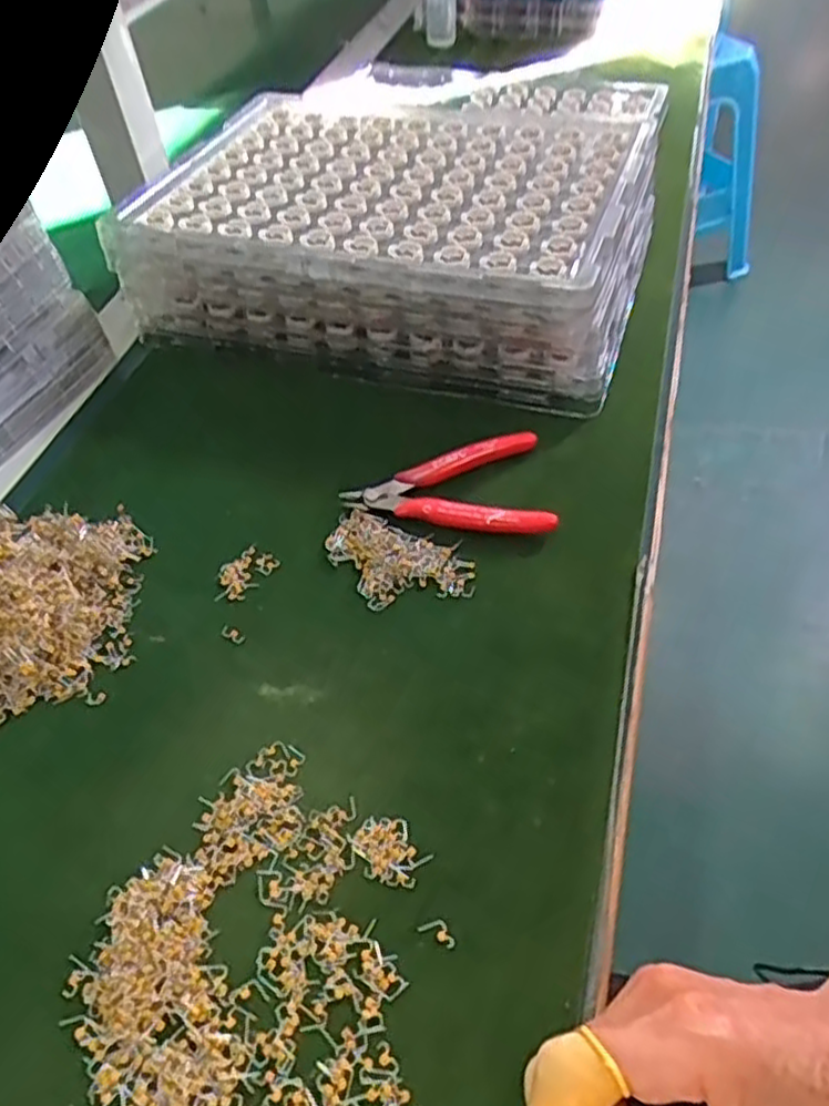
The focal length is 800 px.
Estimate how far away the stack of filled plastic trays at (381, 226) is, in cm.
61.4
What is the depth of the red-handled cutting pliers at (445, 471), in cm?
47.7
